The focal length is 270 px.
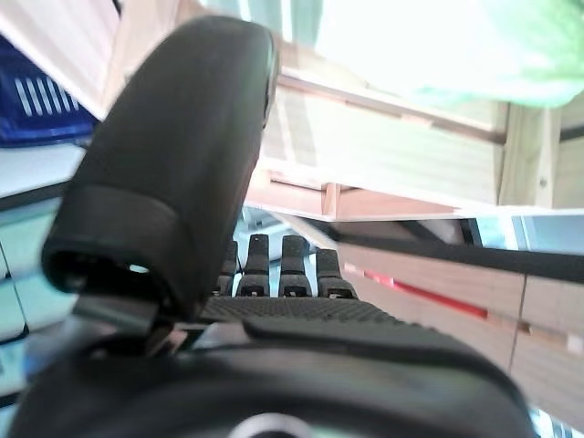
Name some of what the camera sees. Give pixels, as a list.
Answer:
- cabbage [438, 45]

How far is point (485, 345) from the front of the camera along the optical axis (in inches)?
12.10

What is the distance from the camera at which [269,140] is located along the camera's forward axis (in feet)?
0.779

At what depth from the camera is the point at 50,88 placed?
1.698 ft

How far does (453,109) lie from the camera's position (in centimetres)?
26.2
